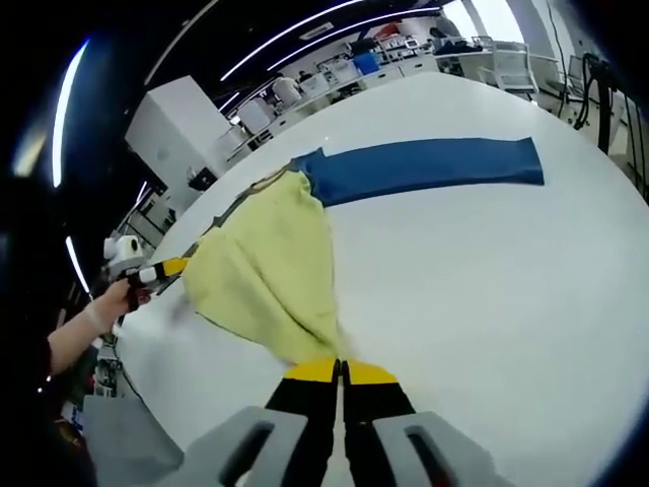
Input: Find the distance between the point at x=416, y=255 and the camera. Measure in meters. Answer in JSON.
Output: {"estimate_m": 0.150}
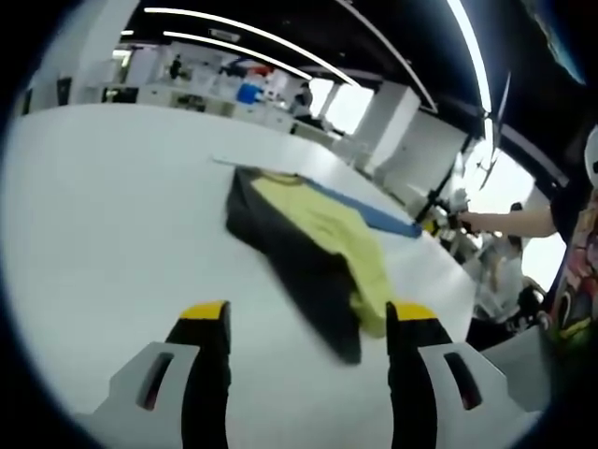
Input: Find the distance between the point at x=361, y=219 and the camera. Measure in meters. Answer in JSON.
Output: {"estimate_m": 0.437}
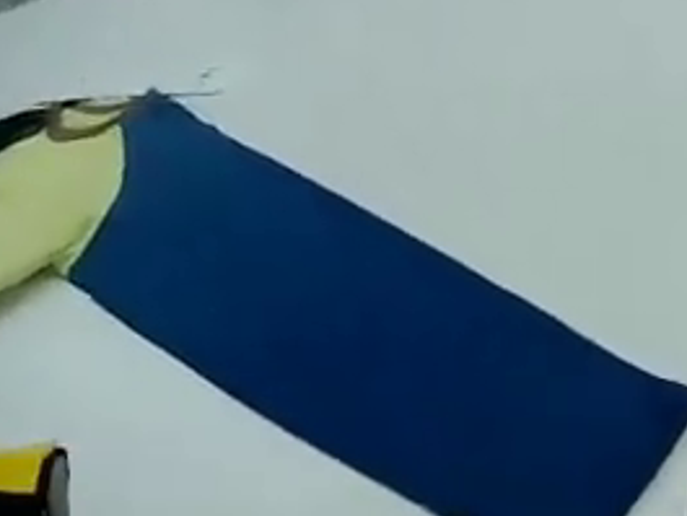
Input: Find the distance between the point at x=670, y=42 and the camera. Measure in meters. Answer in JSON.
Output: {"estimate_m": 0.360}
